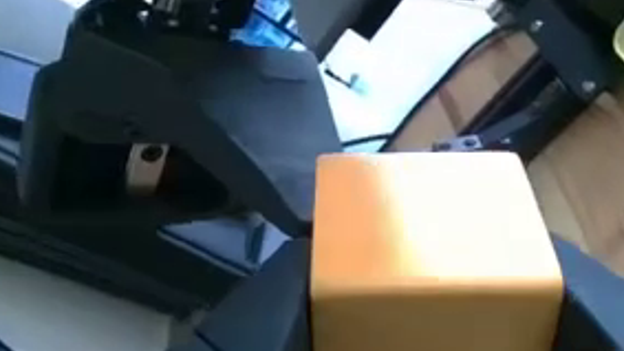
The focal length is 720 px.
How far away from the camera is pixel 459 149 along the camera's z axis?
0.539 m

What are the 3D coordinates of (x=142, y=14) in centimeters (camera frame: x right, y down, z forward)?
(-3.8, -3.6, 16.2)

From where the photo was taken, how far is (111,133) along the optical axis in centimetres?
16.0

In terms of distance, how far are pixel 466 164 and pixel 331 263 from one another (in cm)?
2.9

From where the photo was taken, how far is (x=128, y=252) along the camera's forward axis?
0.563 metres

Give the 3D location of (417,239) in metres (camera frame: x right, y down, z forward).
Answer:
(0.014, 0.008, 0.094)

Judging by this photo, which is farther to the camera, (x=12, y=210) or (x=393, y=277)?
(x=12, y=210)

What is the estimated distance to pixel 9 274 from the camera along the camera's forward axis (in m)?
2.915

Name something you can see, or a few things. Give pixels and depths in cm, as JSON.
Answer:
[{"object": "small orange cube block", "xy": [433, 288], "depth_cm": 8.7}]

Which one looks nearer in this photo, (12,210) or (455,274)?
(455,274)

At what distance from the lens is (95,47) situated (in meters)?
0.152

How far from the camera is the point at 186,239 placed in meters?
0.566

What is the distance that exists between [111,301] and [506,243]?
319.9 cm

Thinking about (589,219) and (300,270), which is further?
(589,219)

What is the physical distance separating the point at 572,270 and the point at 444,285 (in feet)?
0.058

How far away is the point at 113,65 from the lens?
6.01 inches

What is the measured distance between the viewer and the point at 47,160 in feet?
0.546

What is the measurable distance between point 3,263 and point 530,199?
311.9 centimetres
